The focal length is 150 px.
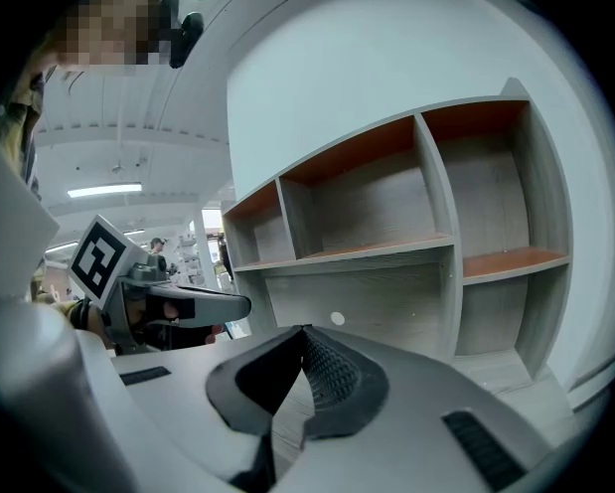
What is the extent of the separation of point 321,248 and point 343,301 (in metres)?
0.176

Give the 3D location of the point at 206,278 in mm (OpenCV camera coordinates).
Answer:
(-2518, 796, 3253)

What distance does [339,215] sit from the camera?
1.333 feet

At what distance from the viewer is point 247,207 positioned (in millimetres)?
497

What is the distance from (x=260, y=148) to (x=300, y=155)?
21.5cm

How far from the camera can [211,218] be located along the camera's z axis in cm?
360.5

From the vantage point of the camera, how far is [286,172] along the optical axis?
323 mm

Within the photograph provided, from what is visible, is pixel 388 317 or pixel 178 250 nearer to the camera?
pixel 388 317

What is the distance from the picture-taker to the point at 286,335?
3.57 inches

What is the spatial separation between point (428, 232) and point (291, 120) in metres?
0.540

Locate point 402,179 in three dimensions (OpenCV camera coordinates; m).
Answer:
(0.223, -0.158, 0.302)

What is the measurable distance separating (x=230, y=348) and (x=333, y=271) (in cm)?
37.8

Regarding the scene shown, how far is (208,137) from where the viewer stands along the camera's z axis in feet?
5.408

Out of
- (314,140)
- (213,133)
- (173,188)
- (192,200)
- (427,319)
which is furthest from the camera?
(192,200)

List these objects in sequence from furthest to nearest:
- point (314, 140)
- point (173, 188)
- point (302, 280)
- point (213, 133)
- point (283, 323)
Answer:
point (173, 188) → point (213, 133) → point (283, 323) → point (302, 280) → point (314, 140)

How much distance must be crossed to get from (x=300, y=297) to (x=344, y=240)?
0.889 feet

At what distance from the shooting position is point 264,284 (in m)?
0.616

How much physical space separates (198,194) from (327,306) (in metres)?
3.992

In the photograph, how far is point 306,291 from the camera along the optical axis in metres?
0.510

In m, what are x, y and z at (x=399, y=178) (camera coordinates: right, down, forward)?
(0.218, -0.161, 0.306)

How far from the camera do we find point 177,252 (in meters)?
3.229

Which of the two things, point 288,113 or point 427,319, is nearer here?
point 427,319
